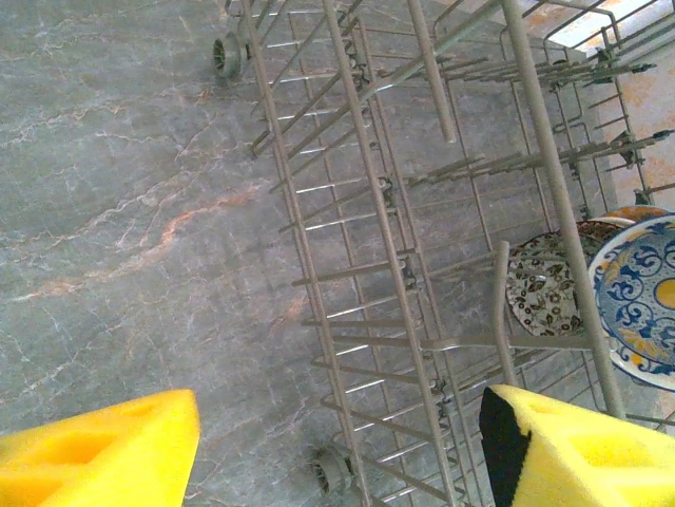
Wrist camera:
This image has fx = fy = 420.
Along the image's vertical axis, the dish rack at pixel [402, 388] is displaced from the blue-patterned bowl at pixel [631, 271] in this direction: down.
To line up with the gripper, the blue-patterned bowl at pixel [631, 271] should be shifted sideways, as seen in the image, to the left.
The blue-patterned bowl at pixel [631, 271] sits, compared with the dish rack at pixel [402, 388], to the right in the photo.
